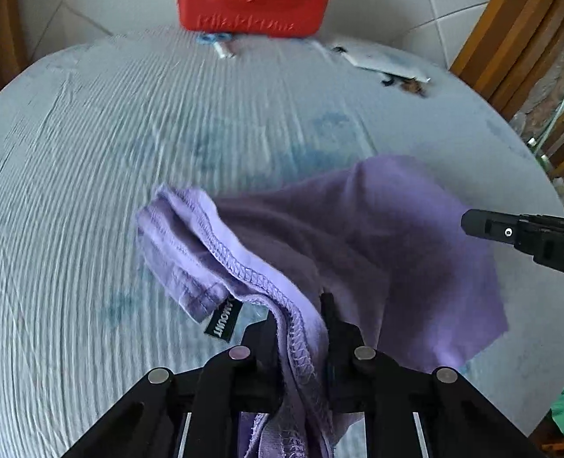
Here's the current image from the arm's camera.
Is the spot at 185,207 nearer than 3 inches to the camera or not? Reply YES or NO. NO.
distance from the spot at 161,31 to the spot at 412,311? Write numbers in words. Twenty-six inches.
Which is nearer to the camera, would you say: the spot at 172,109 or the spot at 282,289? The spot at 282,289.
Depth reading at the spot at 412,311? Write numbers in words. Seven inches.
Distance of the spot at 369,273 from camera < 3.1 inches? Reply YES or NO. NO.
How far does the spot at 161,31 lie from the point of view of this shot? Write numbers in words. Sixteen inches.
how far is it the spot at 369,273 to the spot at 172,109
Write numbers in words. Twelve inches.
